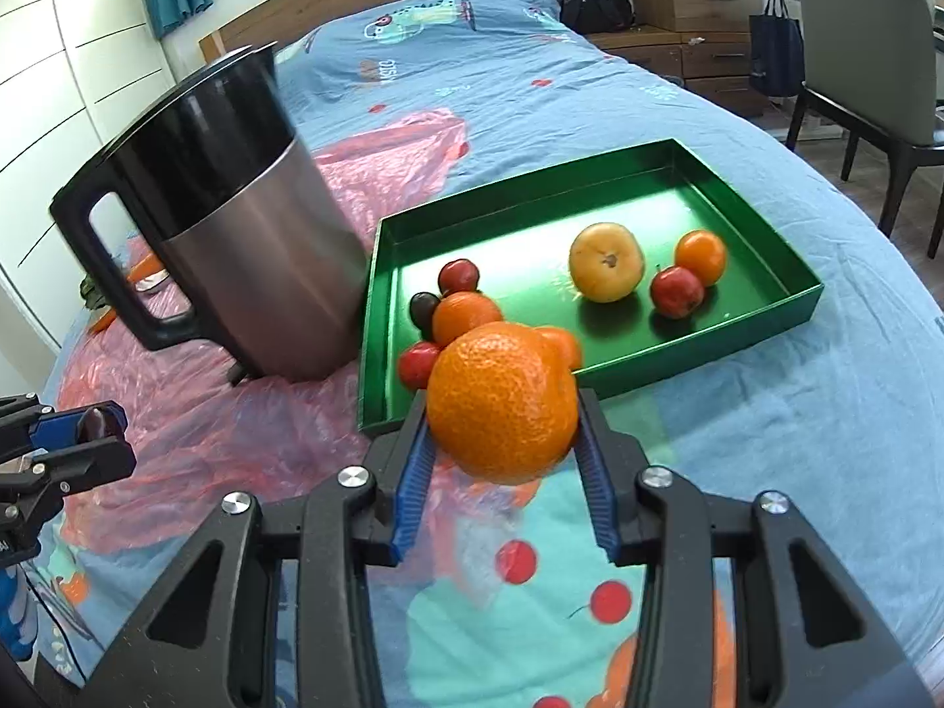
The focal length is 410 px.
To fit around the orange fruit at (502, 392), the fingers should spread 38 millimetres.
The estimated distance from the red apple at (678, 291) to the tangerine at (700, 252) is 35 millimetres.
